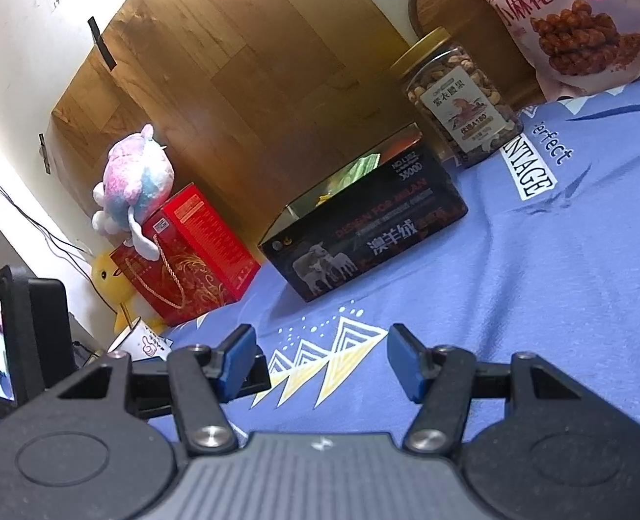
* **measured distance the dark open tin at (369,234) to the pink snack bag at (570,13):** 31.0 centimeters
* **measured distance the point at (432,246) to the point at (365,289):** 7.1 centimeters
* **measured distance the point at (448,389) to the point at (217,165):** 56.8 centimeters
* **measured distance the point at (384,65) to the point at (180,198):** 36.0 centimeters
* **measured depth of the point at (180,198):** 53.8 centimeters
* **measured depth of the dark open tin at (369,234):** 33.8 centimeters
